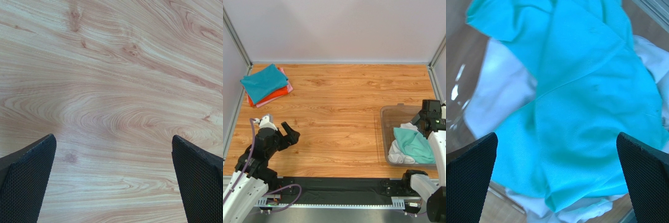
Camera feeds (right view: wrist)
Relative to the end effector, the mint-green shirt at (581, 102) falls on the right.
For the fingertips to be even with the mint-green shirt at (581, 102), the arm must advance 5.3 cm.
